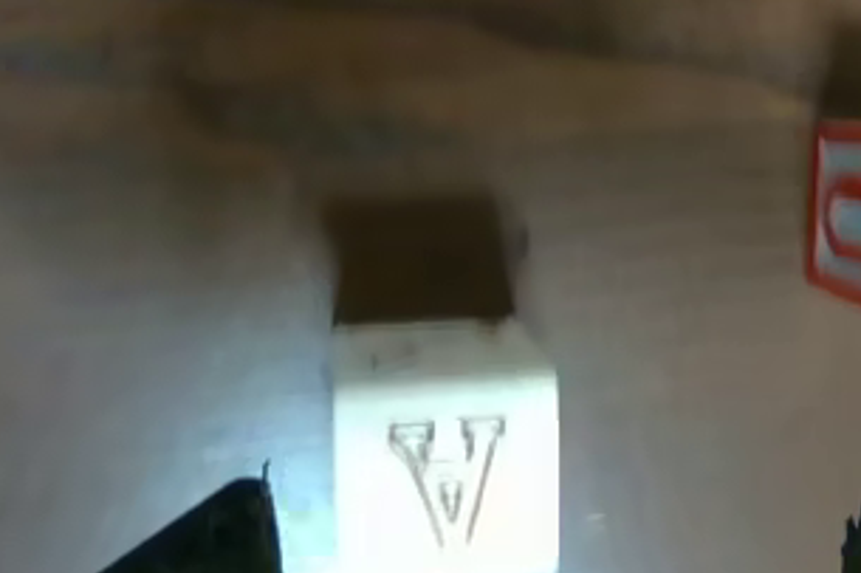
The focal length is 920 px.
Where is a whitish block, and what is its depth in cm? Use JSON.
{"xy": [441, 385], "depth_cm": 12.0}
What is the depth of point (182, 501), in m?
0.143
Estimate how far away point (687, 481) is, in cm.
16.6
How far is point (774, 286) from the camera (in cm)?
16.5
